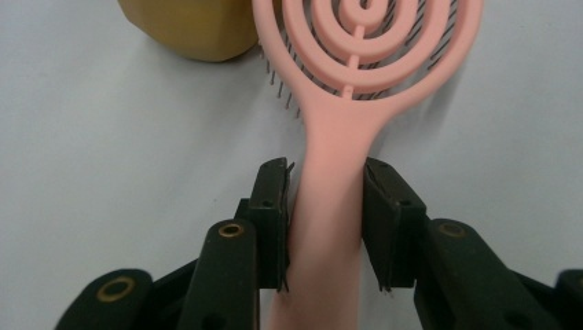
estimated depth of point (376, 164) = 9 centimetres
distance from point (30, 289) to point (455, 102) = 18 centimetres
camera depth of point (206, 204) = 12 centimetres
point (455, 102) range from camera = 12 centimetres
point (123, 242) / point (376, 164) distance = 10 centimetres
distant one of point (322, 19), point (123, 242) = point (123, 242)
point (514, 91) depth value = 11 centimetres
